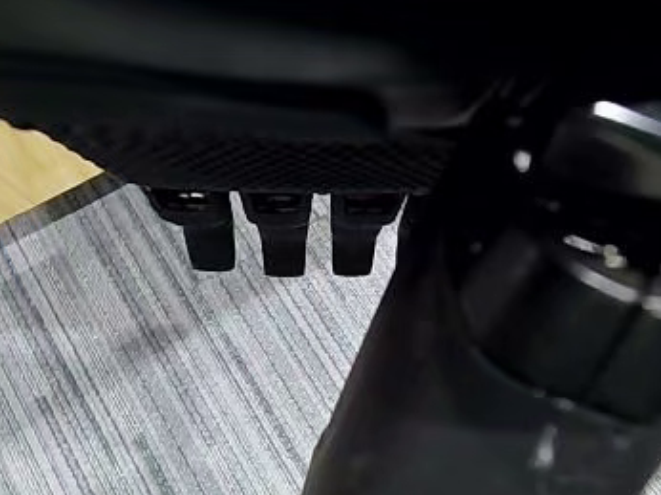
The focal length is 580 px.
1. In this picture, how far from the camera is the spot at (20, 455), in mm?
roughly 593 millimetres
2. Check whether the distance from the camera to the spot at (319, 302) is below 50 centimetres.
no
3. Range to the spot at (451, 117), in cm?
roughly 6.2 centimetres
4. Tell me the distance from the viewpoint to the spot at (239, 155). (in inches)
roughly 3.2 inches
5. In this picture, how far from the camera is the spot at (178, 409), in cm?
roughly 61.4 centimetres
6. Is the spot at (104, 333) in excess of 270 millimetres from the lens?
yes
